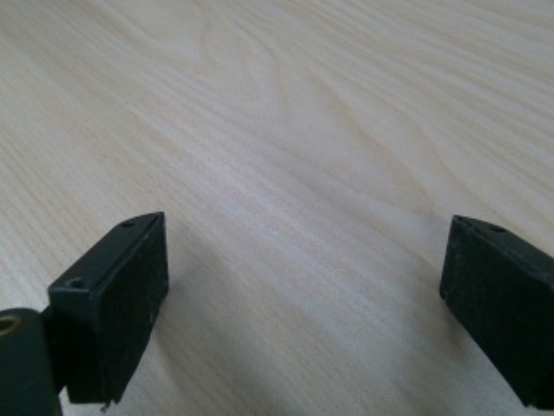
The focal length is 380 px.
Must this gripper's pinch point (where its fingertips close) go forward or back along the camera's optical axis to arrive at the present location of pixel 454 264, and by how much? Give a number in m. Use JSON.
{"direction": "back", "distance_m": 0.025}

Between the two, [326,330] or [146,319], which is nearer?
[146,319]

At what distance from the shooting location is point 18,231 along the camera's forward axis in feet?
0.366

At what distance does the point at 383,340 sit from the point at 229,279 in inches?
1.76

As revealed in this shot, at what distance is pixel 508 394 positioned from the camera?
0.309 feet

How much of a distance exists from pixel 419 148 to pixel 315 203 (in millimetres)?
43

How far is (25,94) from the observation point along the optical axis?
138 millimetres

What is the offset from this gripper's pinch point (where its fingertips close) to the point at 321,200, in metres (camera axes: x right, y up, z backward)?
(0.008, 0.011, -0.007)

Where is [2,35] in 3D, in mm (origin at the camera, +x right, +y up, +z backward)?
(-115, 73, -154)

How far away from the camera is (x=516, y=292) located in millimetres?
70

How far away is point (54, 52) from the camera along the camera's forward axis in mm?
149

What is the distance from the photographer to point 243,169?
0.125 metres

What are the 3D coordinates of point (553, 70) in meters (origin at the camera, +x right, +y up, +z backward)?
(0.109, 0.054, -0.150)

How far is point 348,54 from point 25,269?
0.450ft

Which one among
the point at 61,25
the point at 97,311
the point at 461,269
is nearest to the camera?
the point at 97,311

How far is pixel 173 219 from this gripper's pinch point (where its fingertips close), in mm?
38

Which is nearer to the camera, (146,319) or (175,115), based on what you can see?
(146,319)

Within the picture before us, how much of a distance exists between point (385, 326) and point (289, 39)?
0.387ft

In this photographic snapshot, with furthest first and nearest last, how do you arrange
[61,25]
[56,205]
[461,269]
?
[61,25] > [56,205] > [461,269]

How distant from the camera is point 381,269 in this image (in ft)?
0.358

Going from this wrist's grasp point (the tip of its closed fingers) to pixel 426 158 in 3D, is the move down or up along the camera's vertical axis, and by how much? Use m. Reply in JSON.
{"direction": "up", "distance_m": 0.025}

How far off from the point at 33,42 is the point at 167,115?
0.238ft

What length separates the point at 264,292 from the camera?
0.345ft

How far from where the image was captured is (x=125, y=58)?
148mm

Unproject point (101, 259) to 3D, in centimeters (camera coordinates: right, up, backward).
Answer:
(-3.2, -0.9, -6.8)

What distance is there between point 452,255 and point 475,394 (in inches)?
1.44

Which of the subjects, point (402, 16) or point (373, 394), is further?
point (402, 16)
